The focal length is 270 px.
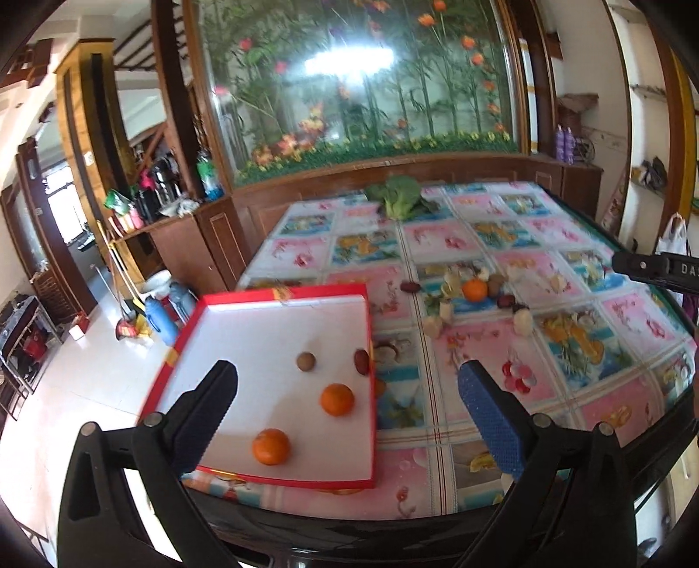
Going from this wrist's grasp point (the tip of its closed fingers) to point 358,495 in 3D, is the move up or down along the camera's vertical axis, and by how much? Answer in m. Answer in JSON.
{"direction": "down", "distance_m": 0.135}

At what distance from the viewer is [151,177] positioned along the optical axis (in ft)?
4.466

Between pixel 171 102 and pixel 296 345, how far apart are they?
1658 mm

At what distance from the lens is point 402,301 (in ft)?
1.191

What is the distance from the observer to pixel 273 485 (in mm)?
185

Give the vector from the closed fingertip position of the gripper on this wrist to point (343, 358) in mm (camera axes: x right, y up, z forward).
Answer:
(-3, -44, 162)

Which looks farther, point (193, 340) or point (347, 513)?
point (193, 340)

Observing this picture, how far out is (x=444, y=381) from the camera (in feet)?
0.820

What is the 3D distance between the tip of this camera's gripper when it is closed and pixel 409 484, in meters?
0.141

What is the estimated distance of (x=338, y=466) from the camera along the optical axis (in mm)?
193

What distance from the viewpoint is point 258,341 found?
1.087ft

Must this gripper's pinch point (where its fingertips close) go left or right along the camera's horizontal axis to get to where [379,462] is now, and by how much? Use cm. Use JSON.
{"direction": "right", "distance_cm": 2.8}

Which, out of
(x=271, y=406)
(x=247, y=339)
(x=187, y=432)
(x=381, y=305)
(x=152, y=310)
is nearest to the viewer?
(x=187, y=432)

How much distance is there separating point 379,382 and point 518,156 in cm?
158.3

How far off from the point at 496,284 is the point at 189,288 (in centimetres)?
179.0

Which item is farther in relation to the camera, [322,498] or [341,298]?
[341,298]

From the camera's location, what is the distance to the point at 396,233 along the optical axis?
0.531 metres

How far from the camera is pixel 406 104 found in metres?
1.175

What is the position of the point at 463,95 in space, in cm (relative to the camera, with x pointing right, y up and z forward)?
(65.3, 107.8, 111.1)

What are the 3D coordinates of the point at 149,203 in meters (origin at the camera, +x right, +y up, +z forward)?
(-1.222, 0.521, 1.275)

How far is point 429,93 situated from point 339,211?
1.071 m

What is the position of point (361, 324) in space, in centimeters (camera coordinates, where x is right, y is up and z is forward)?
(1.8, -4.6, 33.5)

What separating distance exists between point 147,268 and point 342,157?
5.474ft

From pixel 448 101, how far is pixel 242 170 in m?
1.241

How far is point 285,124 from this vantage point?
1228 millimetres

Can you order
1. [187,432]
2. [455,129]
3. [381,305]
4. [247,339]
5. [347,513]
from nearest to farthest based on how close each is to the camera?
[187,432]
[347,513]
[247,339]
[381,305]
[455,129]

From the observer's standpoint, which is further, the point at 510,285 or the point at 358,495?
the point at 510,285
